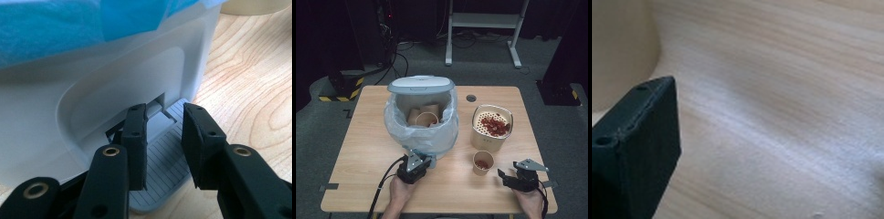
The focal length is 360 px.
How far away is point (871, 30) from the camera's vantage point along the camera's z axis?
141 mm

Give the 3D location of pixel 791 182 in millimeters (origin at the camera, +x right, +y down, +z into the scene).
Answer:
(18, 23, 115)

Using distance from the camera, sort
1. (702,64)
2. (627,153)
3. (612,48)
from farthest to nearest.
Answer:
(702,64)
(612,48)
(627,153)

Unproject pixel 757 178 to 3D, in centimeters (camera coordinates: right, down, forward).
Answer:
(0.7, 2.2, 11.7)

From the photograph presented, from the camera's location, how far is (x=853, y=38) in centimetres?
14.1

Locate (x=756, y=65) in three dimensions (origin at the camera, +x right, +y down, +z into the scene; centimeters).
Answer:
(0.7, -1.7, 13.9)

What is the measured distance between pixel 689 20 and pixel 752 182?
0.08 m

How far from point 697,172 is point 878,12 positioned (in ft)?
0.33

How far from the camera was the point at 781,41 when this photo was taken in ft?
0.47

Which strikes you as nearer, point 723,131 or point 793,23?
point 723,131

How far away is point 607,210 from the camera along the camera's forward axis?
69 millimetres

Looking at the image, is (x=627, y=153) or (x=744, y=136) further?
(x=744, y=136)

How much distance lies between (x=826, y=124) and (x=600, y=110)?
0.274 feet

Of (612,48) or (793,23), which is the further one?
(793,23)

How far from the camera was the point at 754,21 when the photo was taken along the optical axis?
0.15 m

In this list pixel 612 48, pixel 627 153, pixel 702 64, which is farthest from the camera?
pixel 702 64

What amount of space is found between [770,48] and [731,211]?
66mm

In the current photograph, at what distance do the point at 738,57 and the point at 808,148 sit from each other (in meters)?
0.05

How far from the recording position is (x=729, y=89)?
0.14 m

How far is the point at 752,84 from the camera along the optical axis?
13.5cm

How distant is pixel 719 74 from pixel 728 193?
47 mm

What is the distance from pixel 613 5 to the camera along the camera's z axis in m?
0.11

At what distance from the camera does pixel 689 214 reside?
114 millimetres
